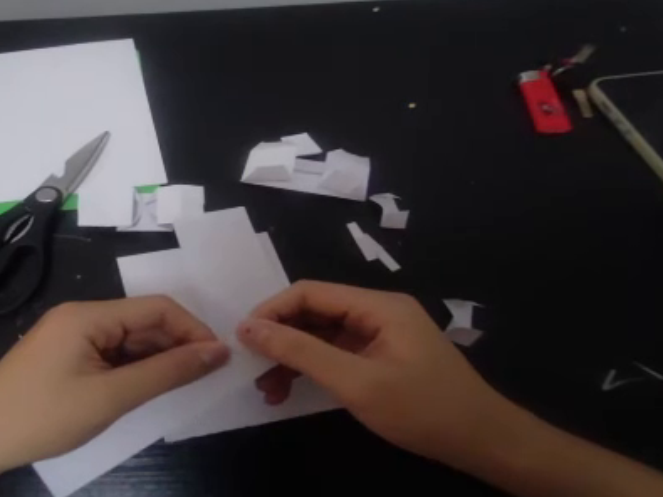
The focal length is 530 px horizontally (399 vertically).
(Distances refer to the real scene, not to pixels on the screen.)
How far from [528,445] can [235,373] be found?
0.404 feet

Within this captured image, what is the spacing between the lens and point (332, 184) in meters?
0.385

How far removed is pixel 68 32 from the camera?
1.114 meters

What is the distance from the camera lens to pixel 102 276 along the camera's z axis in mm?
328

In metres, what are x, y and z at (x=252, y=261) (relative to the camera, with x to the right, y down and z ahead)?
(-0.051, 0.011, 0.348)

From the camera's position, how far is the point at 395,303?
27.4 centimetres

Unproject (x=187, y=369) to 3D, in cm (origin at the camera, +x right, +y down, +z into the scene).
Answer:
(-6.6, 7.4, 24.3)

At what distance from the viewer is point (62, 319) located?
227 mm

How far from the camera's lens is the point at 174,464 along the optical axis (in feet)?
1.782

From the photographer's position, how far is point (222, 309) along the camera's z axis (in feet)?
1.083

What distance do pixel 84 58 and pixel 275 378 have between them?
380 mm

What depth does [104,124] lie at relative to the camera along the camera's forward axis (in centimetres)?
37.5

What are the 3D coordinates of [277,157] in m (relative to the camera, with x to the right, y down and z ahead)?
(-0.039, -0.087, 0.384)

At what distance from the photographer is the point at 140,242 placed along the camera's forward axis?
340 millimetres

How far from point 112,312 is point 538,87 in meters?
0.410
